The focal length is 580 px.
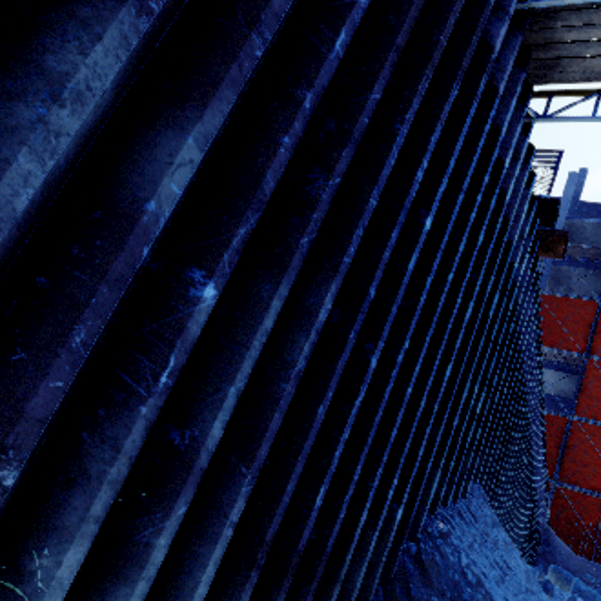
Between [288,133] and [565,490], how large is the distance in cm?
3446

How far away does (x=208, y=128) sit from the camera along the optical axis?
7.87 feet

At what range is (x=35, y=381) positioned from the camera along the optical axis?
1.86 m

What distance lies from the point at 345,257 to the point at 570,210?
5010 cm

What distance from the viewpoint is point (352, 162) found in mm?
3875

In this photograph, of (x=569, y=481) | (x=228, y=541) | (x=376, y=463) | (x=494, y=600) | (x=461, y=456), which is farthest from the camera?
(x=569, y=481)

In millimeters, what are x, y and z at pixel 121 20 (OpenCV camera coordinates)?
(-595, -912, 1946)

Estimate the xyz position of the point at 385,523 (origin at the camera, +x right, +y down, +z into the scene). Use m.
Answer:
(0.81, 2.17, 5.55)

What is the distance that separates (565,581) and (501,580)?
48.0 ft

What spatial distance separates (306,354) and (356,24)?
185 centimetres

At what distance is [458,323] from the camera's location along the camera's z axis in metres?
6.48

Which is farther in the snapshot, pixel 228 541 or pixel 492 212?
pixel 492 212

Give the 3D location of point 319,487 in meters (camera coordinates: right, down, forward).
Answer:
(0.13, 1.30, 3.95)

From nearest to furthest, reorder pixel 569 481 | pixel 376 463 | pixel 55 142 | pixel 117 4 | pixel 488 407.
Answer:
pixel 55 142, pixel 117 4, pixel 376 463, pixel 488 407, pixel 569 481

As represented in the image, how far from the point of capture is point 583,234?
44.5m

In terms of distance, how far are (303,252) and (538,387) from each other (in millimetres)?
11705

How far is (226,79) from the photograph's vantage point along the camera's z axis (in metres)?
2.45

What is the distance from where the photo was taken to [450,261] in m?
5.77

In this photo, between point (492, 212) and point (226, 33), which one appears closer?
point (226, 33)

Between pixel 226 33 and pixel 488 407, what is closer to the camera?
pixel 226 33

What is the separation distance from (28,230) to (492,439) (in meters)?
9.10

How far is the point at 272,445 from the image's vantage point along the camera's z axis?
3536 mm

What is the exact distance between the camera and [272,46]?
293cm
